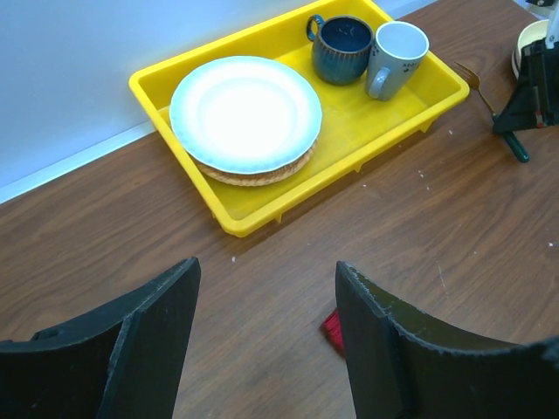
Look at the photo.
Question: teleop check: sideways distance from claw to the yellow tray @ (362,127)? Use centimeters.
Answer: right: 11.8

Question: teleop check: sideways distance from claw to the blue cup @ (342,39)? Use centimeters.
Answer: right: 9.3

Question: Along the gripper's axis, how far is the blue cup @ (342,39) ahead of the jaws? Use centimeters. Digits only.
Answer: 42.0

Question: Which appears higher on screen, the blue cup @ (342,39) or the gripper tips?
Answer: the blue cup @ (342,39)

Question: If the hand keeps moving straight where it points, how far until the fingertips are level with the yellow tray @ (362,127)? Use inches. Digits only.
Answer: 12.8

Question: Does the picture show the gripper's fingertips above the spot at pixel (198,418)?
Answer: yes

